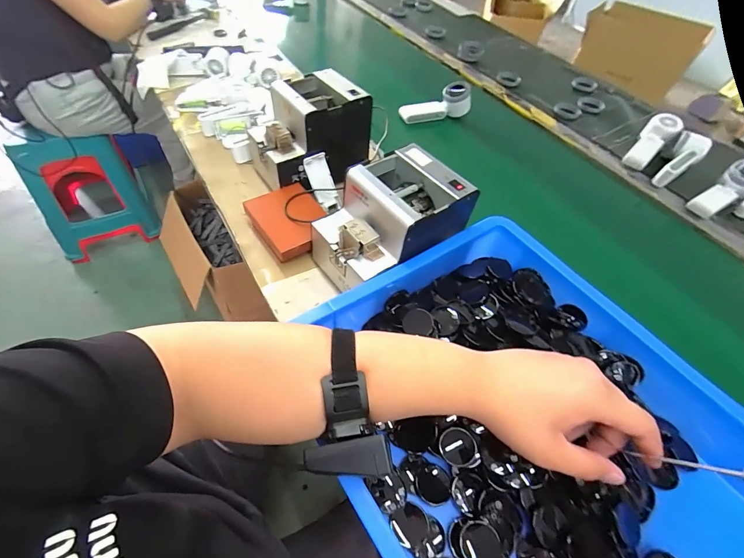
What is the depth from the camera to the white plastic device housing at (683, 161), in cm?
72.4
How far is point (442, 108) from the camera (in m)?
0.794
